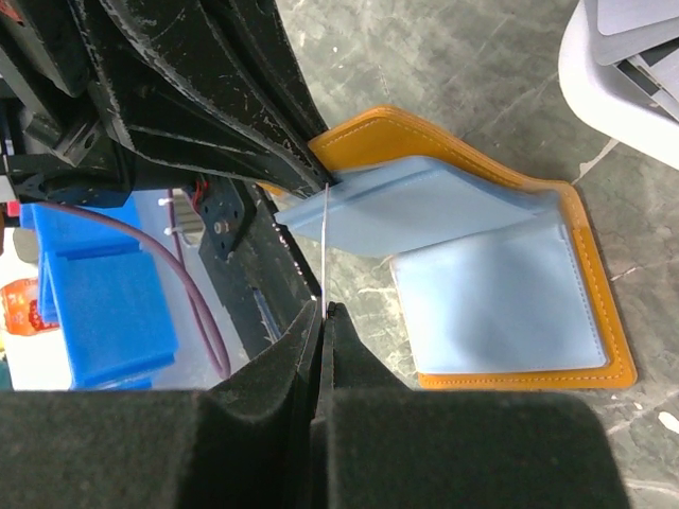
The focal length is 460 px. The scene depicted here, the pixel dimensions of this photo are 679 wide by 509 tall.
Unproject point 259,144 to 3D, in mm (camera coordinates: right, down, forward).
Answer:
(-25, -35, 145)

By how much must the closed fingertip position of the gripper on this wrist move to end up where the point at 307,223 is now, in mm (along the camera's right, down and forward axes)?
(-9, -31, 38)

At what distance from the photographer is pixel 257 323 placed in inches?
14.75

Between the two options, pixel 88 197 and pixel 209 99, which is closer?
pixel 209 99

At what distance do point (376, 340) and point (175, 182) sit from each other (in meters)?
0.231

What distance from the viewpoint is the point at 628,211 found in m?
0.156

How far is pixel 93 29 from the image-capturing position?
4.16 inches

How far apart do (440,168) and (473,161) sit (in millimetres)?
12

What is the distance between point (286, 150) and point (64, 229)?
47.9 centimetres

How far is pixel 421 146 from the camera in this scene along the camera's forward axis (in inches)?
5.27

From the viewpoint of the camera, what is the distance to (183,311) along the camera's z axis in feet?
1.715

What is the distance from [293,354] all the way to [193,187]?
340 mm

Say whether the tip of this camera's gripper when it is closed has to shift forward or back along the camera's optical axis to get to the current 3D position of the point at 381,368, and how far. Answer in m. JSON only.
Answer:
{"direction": "back", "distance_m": 0.061}

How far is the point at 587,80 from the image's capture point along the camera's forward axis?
12.3 centimetres

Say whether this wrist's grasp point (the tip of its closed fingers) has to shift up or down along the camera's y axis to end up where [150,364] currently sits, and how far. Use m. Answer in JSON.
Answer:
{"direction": "down", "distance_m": 0.109}

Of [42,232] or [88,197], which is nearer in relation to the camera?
[88,197]

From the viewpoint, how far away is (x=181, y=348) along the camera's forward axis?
1.778 feet

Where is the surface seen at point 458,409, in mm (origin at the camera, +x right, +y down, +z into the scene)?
(8, 11, 32)

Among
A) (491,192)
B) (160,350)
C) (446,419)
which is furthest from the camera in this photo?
(160,350)

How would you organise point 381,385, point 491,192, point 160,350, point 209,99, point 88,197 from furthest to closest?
1. point 160,350
2. point 88,197
3. point 491,192
4. point 209,99
5. point 381,385

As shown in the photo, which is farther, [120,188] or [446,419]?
[120,188]

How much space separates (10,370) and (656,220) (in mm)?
2788

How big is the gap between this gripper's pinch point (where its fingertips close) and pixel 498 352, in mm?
88

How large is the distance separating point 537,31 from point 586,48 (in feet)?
0.190

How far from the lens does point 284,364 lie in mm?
91

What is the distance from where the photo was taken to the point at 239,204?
0.359 m

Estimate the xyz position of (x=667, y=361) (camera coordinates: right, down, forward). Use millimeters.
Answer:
(111, 36, 153)
